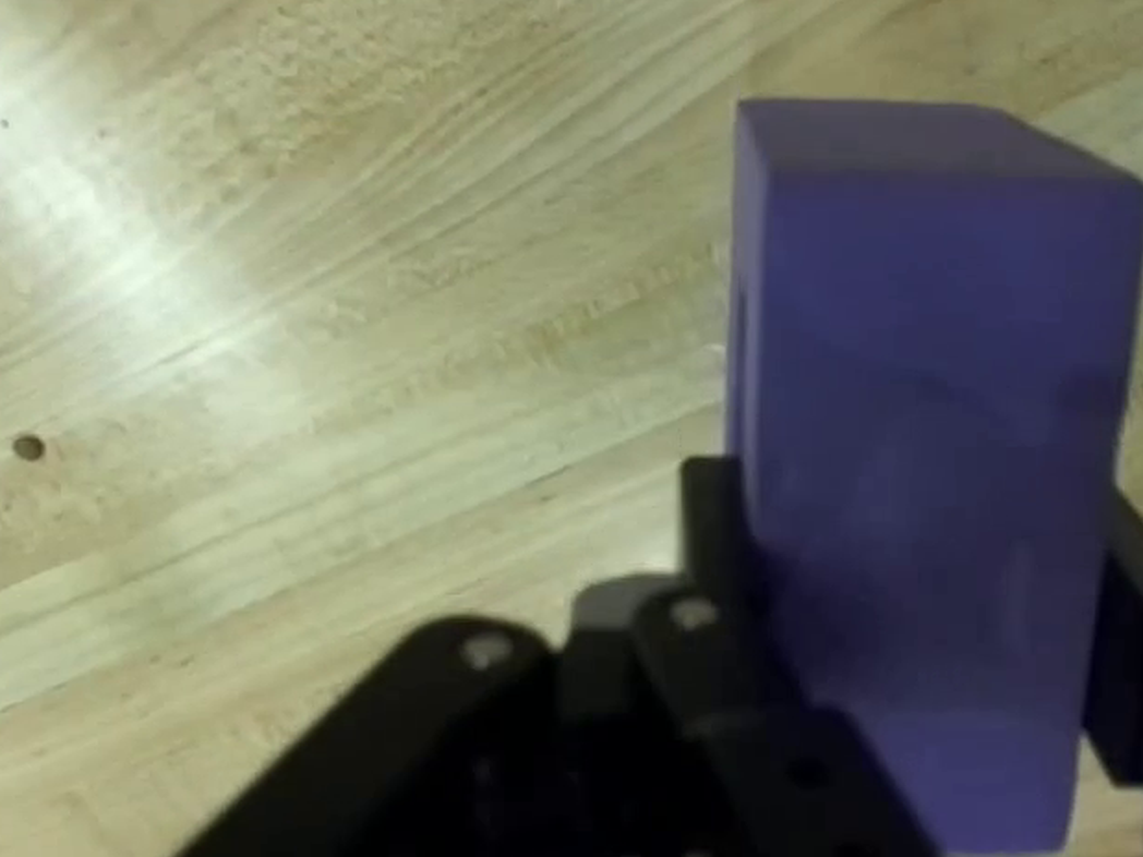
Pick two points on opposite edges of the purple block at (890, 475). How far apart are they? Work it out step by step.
Actual span ≈ 3.8 cm
Edges: (745, 469), (1112, 485)
Apparent span = sqrt((1112 - 745)^2 + (485 - 469)^2) = 367 px
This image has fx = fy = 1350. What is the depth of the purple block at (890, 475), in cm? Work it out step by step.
Distance from the camera = focal length * actual span / apparent span = 1350 * 3.8 / 367 = 14.0 cm
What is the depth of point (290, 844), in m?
0.093
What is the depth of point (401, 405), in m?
0.288
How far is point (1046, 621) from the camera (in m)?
0.142
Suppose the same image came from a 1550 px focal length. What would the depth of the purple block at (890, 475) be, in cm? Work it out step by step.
Distance from the camera = focal length * actual span / apparent span = 1550 * 3.8 / 367 = 16.0 cm
